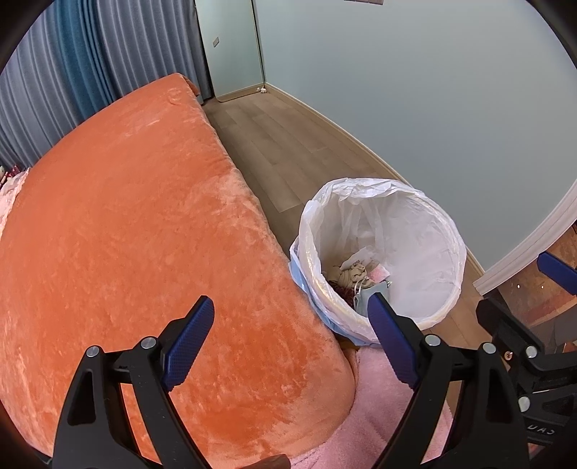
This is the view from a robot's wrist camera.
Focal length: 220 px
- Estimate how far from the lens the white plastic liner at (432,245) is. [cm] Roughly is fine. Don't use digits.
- Thirty-three centimetres.
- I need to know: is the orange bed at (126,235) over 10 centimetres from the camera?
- Yes.
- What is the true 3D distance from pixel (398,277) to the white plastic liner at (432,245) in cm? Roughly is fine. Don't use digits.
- Thirteen centimetres.
